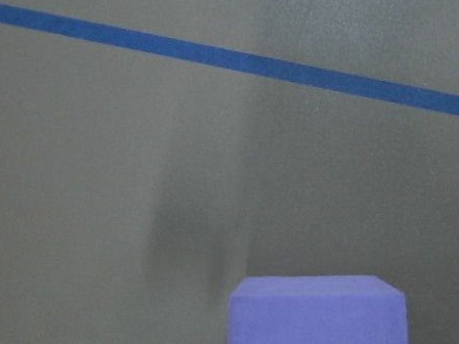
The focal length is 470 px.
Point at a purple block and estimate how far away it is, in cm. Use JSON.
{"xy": [308, 335], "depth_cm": 15.9}
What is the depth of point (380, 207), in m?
0.225
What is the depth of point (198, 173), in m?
0.227
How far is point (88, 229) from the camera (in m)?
0.223
